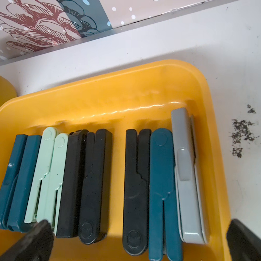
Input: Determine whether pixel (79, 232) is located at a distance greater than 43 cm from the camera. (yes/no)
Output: no
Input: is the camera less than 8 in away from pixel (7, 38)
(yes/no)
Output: no
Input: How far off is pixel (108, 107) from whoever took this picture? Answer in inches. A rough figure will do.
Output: approximately 12 in
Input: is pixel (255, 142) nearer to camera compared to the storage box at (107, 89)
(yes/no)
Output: yes
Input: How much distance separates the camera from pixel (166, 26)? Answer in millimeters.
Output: approximately 323 mm
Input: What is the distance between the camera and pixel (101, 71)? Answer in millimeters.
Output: approximately 350 mm
